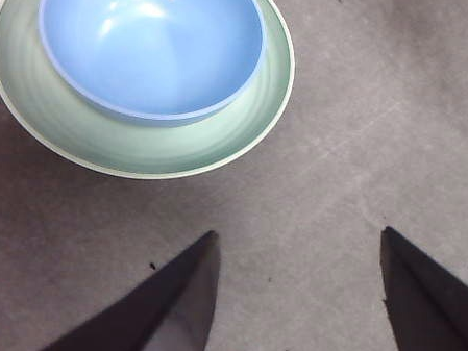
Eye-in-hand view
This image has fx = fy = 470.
Q: gripper to the bowl at [151, 26]: go left or go right?
A: Left, I think.
Q: gripper to the plate at [127, 144]: go left or go right?
A: Left, I think.
Q: Teleop check: in the wrist view, should I jog up or down to line up with the bowl at [151, 26], and how far?
A: Shift 1.9 cm up to line up.
